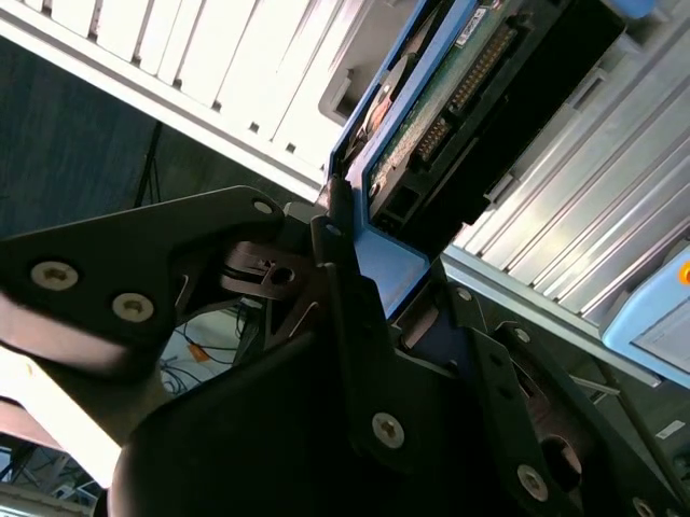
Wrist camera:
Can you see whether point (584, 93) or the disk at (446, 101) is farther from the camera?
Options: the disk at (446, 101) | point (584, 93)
point (584, 93)
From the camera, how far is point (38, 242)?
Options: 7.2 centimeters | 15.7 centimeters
7.2 centimeters
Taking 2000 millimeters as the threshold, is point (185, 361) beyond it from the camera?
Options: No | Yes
No
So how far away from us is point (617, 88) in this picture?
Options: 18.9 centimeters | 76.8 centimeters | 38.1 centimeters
38.1 centimeters
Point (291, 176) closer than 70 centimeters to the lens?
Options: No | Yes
Yes
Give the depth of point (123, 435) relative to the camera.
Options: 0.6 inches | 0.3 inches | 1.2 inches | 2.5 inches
2.5 inches
